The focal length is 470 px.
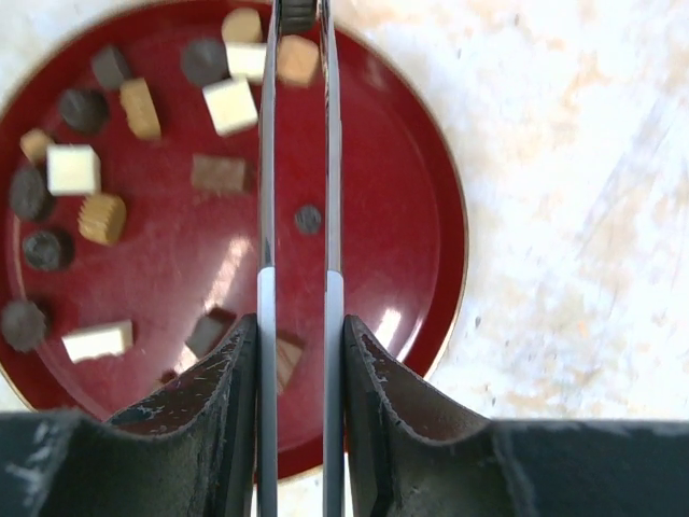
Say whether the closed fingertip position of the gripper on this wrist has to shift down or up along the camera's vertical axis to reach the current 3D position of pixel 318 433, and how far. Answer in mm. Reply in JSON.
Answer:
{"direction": "down", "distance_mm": 95}

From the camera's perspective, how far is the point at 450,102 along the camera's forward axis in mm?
317

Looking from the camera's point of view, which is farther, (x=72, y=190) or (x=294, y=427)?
(x=294, y=427)

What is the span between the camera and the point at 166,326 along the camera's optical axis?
0.30m

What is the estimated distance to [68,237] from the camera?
0.28 meters

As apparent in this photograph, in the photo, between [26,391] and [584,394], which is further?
[584,394]

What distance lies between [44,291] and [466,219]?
27.2cm

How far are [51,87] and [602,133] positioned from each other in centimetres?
36.2

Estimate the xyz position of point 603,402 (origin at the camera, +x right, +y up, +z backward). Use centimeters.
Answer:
(18.1, -10.1, -33.4)

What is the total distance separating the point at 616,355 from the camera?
33.4 centimetres

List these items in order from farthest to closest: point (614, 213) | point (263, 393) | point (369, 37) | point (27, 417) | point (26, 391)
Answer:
point (614, 213), point (369, 37), point (26, 391), point (263, 393), point (27, 417)

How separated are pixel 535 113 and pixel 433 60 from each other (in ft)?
0.26

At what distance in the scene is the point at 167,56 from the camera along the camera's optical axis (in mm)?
289

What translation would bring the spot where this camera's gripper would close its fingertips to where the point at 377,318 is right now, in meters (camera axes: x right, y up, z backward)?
(0.034, -0.018, -0.163)

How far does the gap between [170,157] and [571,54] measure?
10.96 inches

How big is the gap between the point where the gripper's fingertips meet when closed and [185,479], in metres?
0.10

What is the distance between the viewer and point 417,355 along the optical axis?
305mm

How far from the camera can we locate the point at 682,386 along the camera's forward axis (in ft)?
1.12

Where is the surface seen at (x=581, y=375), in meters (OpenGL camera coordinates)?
(0.165, -0.081, -0.332)

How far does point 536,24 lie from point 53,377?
15.65 inches

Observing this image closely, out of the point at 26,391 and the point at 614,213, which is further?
the point at 614,213

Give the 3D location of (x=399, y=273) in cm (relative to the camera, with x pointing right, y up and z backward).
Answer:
(3.6, -1.0, -31.3)

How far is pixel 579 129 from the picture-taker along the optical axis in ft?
1.07

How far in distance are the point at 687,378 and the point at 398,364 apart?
1.108 ft

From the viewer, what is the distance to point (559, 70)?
0.33 m

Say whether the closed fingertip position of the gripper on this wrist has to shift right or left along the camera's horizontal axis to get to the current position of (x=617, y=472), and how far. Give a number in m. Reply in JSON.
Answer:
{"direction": "right", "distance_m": 0.032}

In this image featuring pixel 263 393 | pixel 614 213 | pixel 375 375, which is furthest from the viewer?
pixel 614 213
